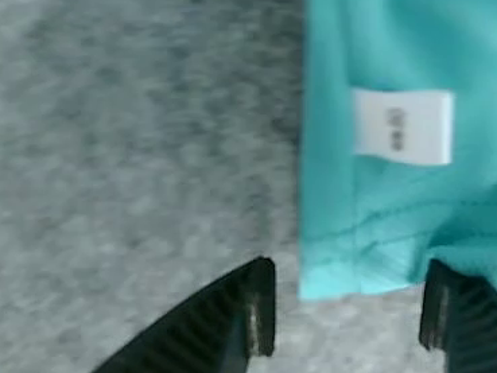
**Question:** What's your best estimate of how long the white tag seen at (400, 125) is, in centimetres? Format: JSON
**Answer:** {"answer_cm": 2.0}

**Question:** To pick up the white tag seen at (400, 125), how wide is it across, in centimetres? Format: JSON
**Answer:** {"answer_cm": 1.4}

